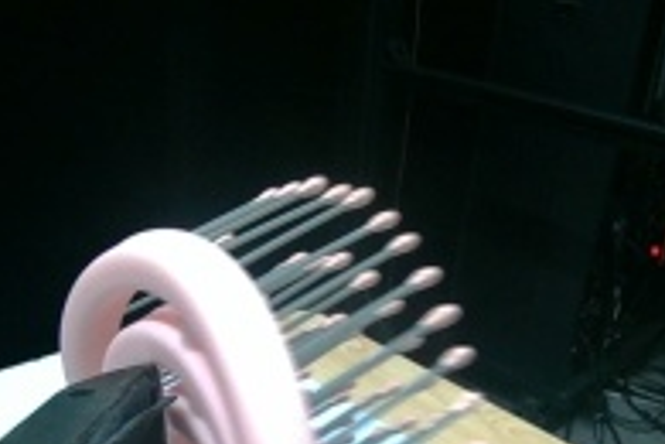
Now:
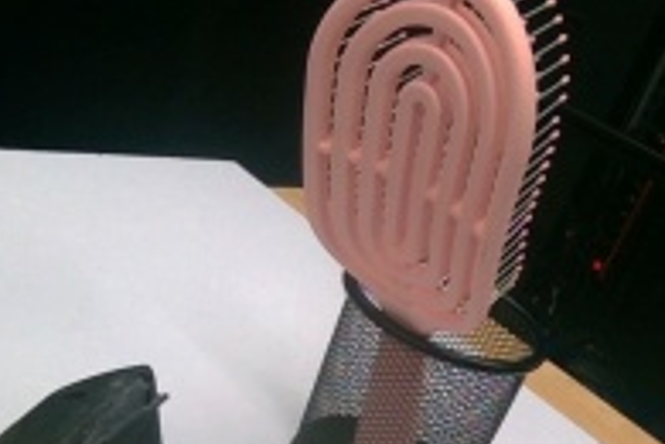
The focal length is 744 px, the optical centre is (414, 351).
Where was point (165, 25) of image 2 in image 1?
[139, 138]
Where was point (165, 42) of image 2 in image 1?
[144, 155]
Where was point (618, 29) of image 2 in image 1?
[618, 4]
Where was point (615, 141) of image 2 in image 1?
[643, 134]
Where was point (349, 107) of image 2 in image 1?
out of view
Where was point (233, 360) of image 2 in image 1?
out of view
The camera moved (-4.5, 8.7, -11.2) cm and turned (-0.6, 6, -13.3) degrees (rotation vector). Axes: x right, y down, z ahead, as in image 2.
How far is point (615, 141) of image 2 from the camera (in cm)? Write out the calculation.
In image 1: (643, 134)
Lens distortion: small
Without the rotation = (643, 134) rotated by (0.6, -6, 13.3) degrees = (604, 180)
Parallax in y = 180 - 141 = 39 px
Pixels from centre = 180 - 351 = -171 px
Depth = (focal length * move down - pixels from centre * move ahead) / parallax = (744 * 8.7 - (-171) * (-11.2)) / 39 = (6472.8 - 1915.2) / 39 = 4557.6 / 39 = 116.9 cm
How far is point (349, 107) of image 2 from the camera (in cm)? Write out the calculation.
In image 1: out of view, so can't triangulate
Depth by eye: about 21.7 cm
